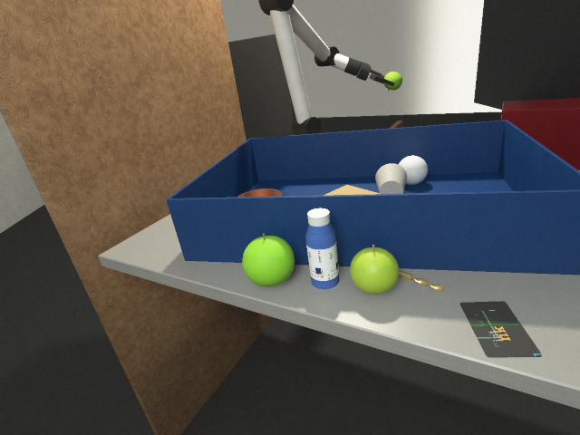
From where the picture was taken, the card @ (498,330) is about 15.4 inches away.
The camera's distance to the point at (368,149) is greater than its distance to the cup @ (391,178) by 6.2 inches.
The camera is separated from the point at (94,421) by 44.5 inches.
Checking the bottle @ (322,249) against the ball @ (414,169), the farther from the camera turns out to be the ball.
